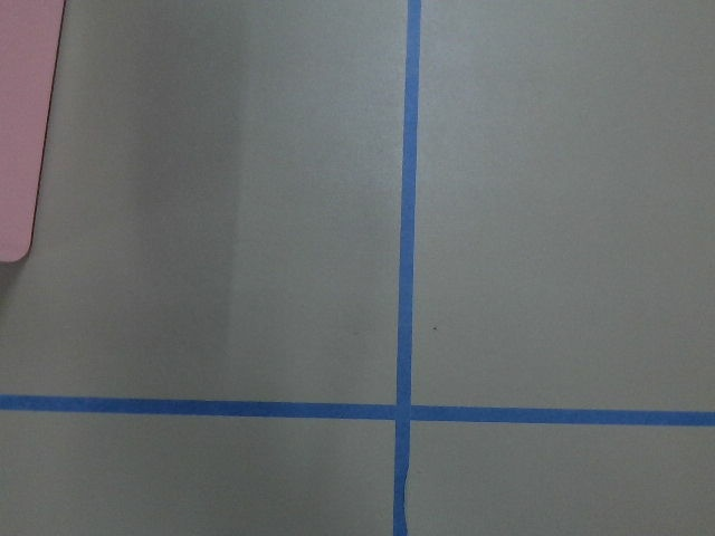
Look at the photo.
Question: Pixel (25, 79) — depth?
(A) 0.200 m
(B) 0.329 m
Answer: B

Question: Depth check: which is nearer the camera, pixel (3, 255) or pixel (292, 30)?
(A) pixel (292, 30)
(B) pixel (3, 255)
Answer: B

Question: Calculate the distance from pixel (607, 112) to pixel (25, 79).
(A) 0.404 m
(B) 0.240 m
Answer: A

Question: What distance is pixel (375, 361) from the camera at?
(A) 0.724 m
(B) 0.172 m
(C) 0.353 m
Answer: C

